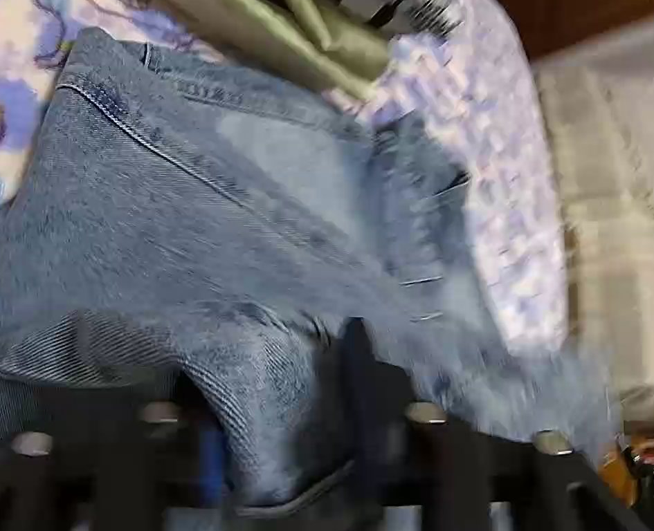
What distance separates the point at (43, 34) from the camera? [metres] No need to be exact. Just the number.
0.17

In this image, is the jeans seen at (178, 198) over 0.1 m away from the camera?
yes

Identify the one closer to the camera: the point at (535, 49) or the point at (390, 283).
point at (390, 283)

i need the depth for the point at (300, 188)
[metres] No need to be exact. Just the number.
0.29

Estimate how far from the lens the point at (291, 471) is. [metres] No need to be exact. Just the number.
0.10

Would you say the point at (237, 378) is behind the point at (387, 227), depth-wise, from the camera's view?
no

